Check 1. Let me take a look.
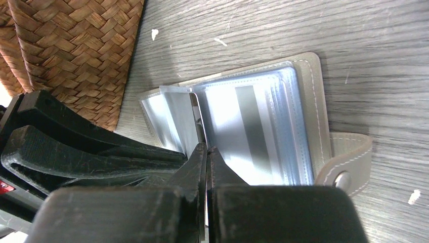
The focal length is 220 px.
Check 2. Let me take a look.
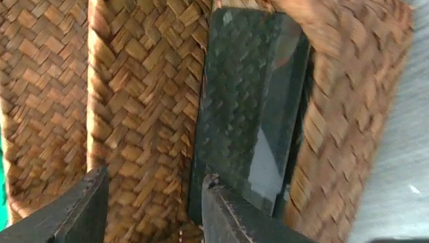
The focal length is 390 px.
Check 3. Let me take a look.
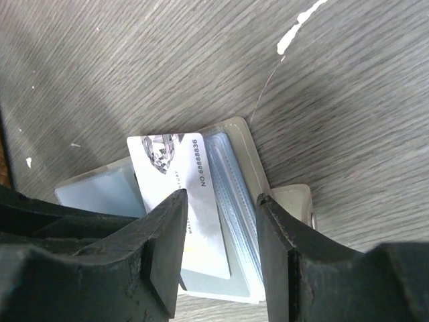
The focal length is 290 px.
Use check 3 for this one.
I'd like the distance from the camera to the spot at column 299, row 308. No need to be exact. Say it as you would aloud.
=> six centimetres
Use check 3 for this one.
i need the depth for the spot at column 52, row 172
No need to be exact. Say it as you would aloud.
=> twenty-three centimetres
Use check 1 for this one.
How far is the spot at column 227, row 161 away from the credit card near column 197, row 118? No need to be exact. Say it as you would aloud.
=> four centimetres
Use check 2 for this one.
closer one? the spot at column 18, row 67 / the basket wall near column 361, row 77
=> the basket wall near column 361, row 77
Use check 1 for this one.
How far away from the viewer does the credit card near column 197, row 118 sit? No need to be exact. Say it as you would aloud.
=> sixteen centimetres
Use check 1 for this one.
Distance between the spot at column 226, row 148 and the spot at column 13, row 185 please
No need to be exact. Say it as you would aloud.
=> twelve centimetres
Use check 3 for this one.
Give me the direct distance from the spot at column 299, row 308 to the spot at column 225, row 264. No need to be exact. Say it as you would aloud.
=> eleven centimetres
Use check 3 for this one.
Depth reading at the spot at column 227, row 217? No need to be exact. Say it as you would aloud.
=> fifteen centimetres
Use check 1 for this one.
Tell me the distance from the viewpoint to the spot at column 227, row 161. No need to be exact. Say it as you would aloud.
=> fifteen centimetres
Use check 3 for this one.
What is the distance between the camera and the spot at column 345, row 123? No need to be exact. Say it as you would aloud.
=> twelve centimetres
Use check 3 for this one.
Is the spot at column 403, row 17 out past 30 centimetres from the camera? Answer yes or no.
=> no
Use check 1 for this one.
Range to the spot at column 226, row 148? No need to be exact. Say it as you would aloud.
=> fifteen centimetres
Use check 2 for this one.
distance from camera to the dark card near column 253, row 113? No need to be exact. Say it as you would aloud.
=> twenty centimetres
